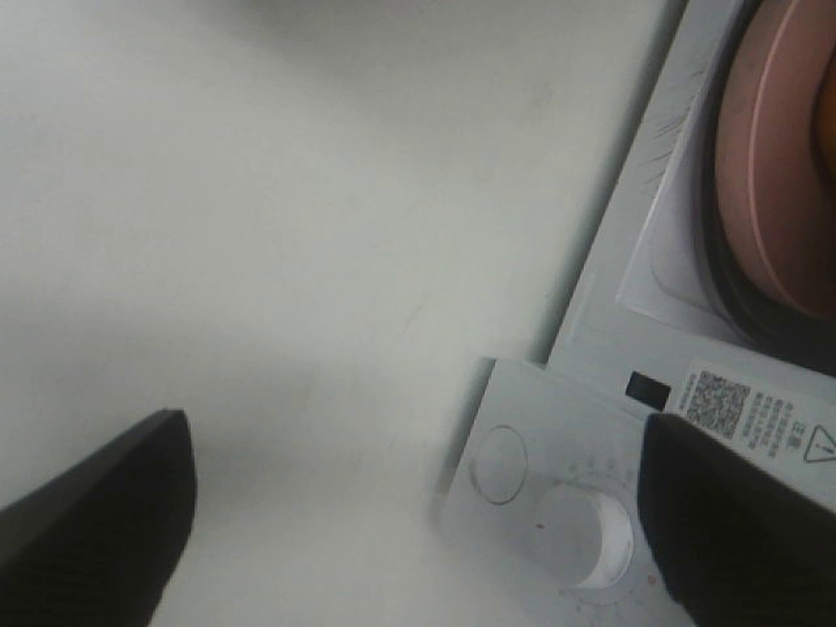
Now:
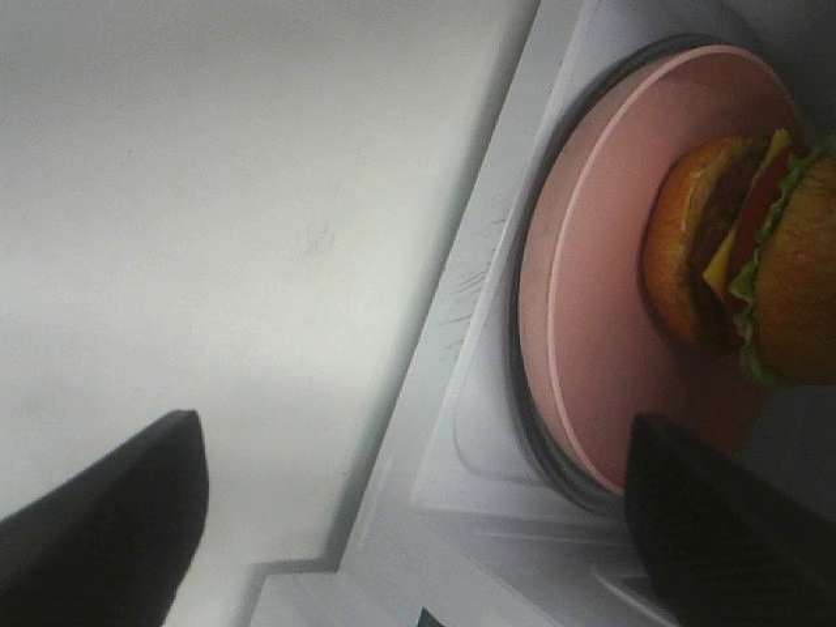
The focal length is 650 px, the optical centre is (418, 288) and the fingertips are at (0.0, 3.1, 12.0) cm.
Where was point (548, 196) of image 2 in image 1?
[753, 39]
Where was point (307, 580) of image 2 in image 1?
[526, 363]
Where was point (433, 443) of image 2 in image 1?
[633, 259]
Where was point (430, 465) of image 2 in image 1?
[631, 276]
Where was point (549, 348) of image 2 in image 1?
[749, 165]
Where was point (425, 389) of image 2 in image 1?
[626, 216]
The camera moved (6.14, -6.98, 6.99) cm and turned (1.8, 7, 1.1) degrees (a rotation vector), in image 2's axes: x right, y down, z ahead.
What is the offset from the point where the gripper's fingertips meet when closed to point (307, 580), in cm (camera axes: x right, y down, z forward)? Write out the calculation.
Match in image 1: (526, 363)
Lens distortion: small
Corrected for the turn = (526, 363) rotated by (-1.8, -7, -1.1) degrees = (447, 381)
Disparity in y = 381 − 580 = -199 px
Pixels from centre = 381 − 288 = 93 px
Depth = (focal length × move down − pixels from centre × move ahead) / disparity = (650 × (-6.98) − 93 × 6.99) / (-199) = (-4537 − 650.07) / (-199) = -5187.07 / (-199) = 26.1 cm
Right of the camera = (x − centre x) × depth / focal length = (307 − 418) × 26.1 / 650 = -4.5 cm
Down from the camera = (y − centre y) × depth / focal length = (580 − 288) × 26.1 / 650 = 11.7 cm
Offset = (right, down, depth) − fingertips = (-4.5, 11.7, 26.1) − (0.0, 3.1, 12.0) = (-4.5, 8.6, 14.1) cm
Would closing now pinch that exact spot? no
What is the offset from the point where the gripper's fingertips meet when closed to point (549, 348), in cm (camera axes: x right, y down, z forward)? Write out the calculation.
Match in image 1: (749, 165)
Lens distortion: small
Corrected for the turn = (749, 165) rotated by (-1.8, -7, -1.1) degrees = (651, 187)
Disparity in y = 187 − 348 = -161 px
Pixels from centre = 187 − 288 = -101 px
Depth = (focal length × move down − pixels from centre × move ahead) / disparity = (650 × (-6.98) − (-101) × 6.99) / (-161) = (-4537 − (-705.99)) / (-161) = -3831.01 / (-161) = 23.8 cm
Right of the camera = (x − centre x) × depth / focal length = (549 − 418) × 23.8 / 650 = 4.8 cm
Down from the camera = (y − centre y) × depth / focal length = (348 − 288) × 23.8 / 650 = 2.2 cm
Offset = (right, down, depth) − fingertips = (4.8, 2.2, 23.8) − (0.0, 3.1, 12.0) = (4.8, -0.9, 11.8) cm
Would closing now pinch that exact spot? no
